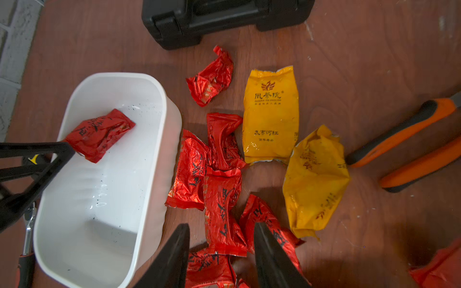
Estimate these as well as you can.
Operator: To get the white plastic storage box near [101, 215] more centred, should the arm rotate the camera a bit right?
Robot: No.
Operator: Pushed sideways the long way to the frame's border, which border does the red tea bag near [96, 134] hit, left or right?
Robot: Right.
